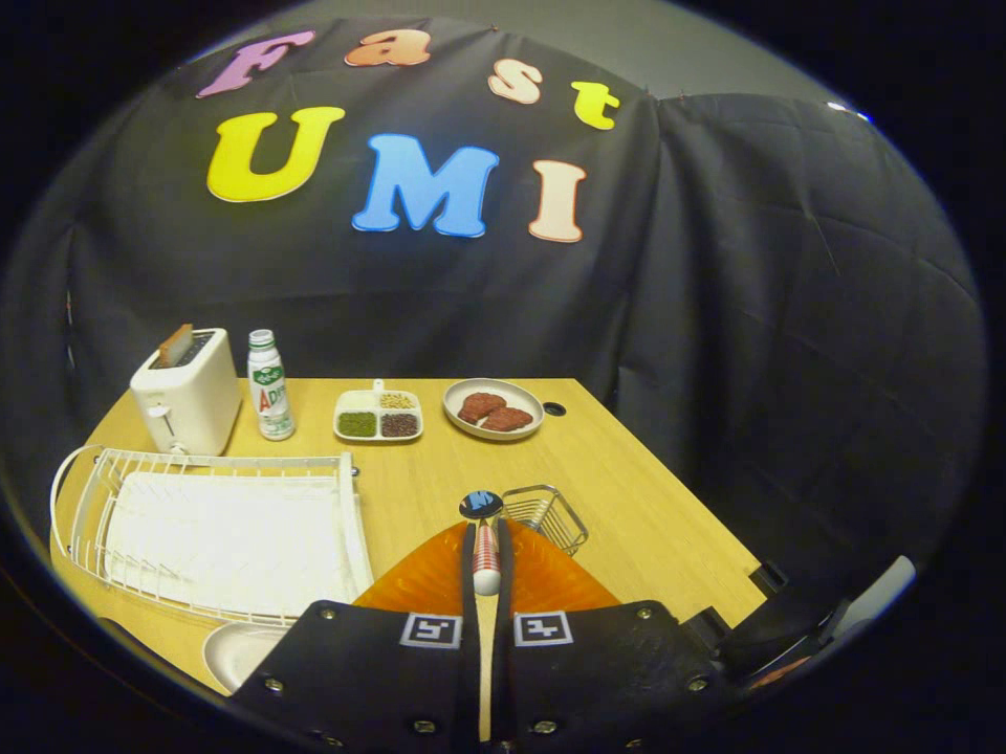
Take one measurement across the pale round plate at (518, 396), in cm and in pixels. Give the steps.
Physical size ≈ 19.5 cm
Edges: (443, 401), (543, 417)
Size in the image = √((543 − 443)² + (417 − 401)²) = 101 px
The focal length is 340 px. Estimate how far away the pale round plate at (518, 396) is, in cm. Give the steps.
Distance from the camera = focal length × physical size / size in the image = 340 × 19.5 / 101 = 65.6 cm
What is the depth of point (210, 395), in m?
0.369
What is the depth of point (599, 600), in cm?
7.6
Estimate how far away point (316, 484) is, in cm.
40.3
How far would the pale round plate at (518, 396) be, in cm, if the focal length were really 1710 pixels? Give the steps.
Distance from the camera = focal length × physical size / size in the image = 1710 × 19.5 / 101 = 330.1 cm
